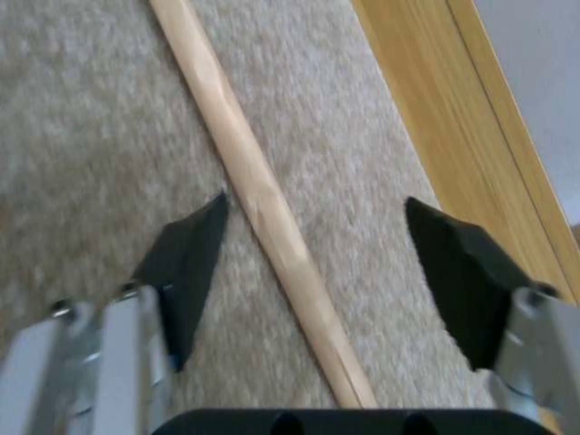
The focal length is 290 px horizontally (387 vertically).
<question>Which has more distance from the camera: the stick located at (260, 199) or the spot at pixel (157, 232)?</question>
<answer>stick located at (260, 199)</answer>
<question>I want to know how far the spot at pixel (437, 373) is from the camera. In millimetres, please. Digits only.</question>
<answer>221</answer>
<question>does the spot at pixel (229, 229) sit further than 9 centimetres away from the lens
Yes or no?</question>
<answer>Yes.</answer>
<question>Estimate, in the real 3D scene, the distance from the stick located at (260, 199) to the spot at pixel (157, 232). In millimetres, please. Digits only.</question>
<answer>43</answer>
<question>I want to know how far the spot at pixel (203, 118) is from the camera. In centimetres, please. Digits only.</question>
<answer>13.2</answer>
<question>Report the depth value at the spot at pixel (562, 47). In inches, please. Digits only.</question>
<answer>27.5</answer>
